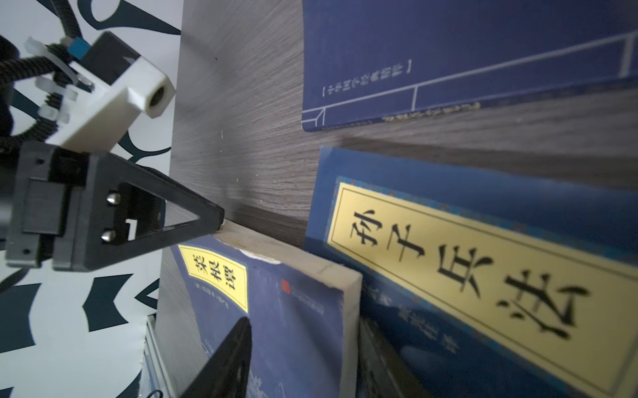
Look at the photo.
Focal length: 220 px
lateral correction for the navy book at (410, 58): Right: 45 millimetres.
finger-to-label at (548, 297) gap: 79 millimetres.
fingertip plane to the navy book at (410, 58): 44 millimetres.
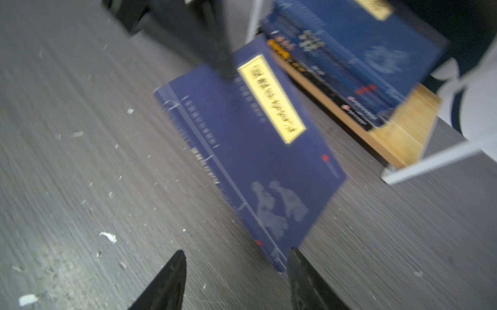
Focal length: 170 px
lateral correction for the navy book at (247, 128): Right: 12 millimetres.
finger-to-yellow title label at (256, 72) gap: 161 millimetres.
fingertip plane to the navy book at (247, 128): 100 millimetres.
